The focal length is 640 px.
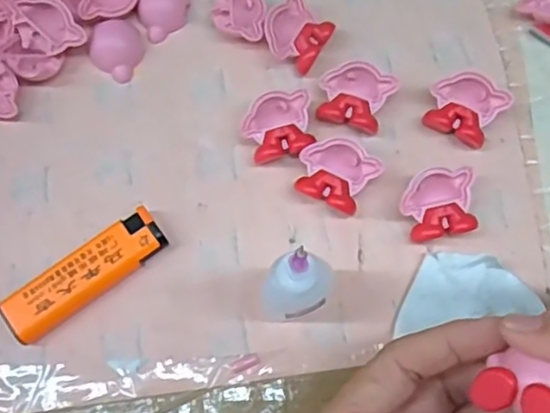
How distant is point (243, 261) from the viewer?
30.8 centimetres

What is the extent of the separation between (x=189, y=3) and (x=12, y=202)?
141 millimetres

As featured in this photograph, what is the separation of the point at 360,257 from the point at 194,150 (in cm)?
10.0

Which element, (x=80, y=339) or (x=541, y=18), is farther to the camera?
(x=541, y=18)

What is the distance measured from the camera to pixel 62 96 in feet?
1.113

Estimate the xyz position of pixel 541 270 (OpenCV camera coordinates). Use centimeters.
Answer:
(12.6, 3.0, 30.1)

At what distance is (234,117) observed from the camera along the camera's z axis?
0.332 m

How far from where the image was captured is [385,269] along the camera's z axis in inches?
11.98

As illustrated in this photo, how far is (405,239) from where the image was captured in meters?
0.308

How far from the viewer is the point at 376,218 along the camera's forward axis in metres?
0.312

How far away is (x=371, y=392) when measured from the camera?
9.23 inches

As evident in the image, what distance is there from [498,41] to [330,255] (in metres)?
0.148

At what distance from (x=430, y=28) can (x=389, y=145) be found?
0.073m

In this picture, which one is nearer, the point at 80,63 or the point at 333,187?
the point at 333,187

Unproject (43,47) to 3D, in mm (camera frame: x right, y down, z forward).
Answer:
(-120, -82, 331)

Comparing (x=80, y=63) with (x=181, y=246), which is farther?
(x=80, y=63)

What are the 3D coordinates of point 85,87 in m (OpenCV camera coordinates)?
(-0.101, -0.063, 0.341)

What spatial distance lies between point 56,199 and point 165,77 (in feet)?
0.280

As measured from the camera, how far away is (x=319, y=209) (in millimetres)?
314

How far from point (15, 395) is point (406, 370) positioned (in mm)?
180

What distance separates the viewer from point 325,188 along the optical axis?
1.000 ft
